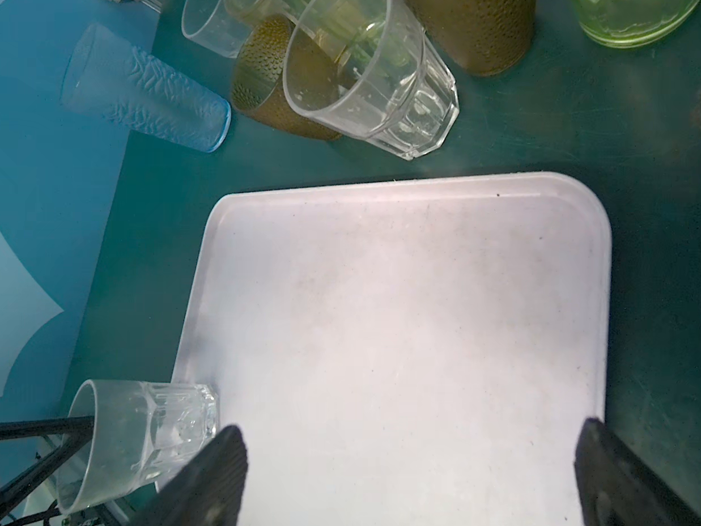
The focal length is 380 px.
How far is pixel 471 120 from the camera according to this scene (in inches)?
9.30

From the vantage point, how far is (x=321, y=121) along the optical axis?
209 mm

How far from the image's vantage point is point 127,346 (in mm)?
547

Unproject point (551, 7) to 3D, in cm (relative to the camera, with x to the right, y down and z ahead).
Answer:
(12.3, -14.6, 20.7)

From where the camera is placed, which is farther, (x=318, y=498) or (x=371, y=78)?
(x=318, y=498)

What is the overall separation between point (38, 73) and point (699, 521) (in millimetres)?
866

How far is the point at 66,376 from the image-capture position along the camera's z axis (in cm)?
70.7

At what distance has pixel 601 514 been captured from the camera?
3.26 inches

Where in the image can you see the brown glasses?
[467, 1]

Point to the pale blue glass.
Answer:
(143,89)

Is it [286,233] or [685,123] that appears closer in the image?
[685,123]

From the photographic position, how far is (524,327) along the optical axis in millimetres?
193

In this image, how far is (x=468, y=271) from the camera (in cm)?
22.1

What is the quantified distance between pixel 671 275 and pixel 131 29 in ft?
2.890

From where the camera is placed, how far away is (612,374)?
0.542 ft

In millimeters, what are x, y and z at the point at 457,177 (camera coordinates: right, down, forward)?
(70, -53, 238)

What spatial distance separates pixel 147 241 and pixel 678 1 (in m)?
0.600

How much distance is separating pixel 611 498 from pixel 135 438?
32.9cm

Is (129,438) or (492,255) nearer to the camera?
(492,255)
